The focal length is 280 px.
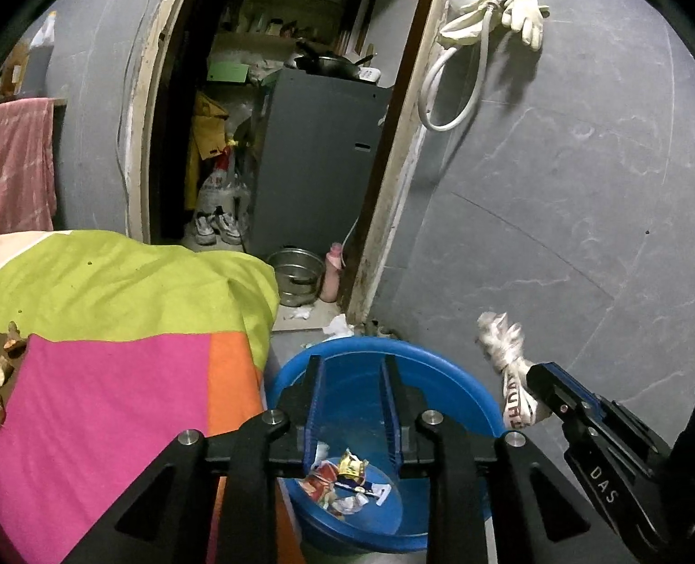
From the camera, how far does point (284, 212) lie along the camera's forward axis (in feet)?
3.50

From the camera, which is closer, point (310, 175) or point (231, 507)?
point (231, 507)

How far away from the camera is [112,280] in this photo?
186 mm

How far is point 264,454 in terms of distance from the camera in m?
0.06

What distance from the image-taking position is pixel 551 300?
0.46 metres

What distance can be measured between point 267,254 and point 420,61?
922 millimetres

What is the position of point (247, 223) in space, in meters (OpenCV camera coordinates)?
(-0.443, -0.262, 1.163)

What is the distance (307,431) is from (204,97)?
5.435ft

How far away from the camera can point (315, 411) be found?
0.09 metres

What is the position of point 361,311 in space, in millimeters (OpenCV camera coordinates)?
(50, 106, 1000)

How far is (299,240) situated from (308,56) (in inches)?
34.02

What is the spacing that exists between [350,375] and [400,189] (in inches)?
23.41

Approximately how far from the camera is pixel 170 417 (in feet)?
0.37

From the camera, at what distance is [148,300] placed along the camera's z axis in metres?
0.17

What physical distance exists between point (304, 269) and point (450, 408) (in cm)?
81.8

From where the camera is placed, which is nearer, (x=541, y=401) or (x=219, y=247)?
(x=541, y=401)

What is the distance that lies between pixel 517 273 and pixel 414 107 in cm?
51.9

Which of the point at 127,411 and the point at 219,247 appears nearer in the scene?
the point at 127,411

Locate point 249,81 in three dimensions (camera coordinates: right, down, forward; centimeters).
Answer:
(-59.1, -122.6, 129.9)

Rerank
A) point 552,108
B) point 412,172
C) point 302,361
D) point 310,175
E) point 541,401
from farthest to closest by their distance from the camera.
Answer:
point 310,175, point 412,172, point 552,108, point 302,361, point 541,401

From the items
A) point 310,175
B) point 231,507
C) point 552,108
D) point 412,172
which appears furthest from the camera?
point 310,175

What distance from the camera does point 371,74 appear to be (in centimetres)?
108.8

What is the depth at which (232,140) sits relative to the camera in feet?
4.52
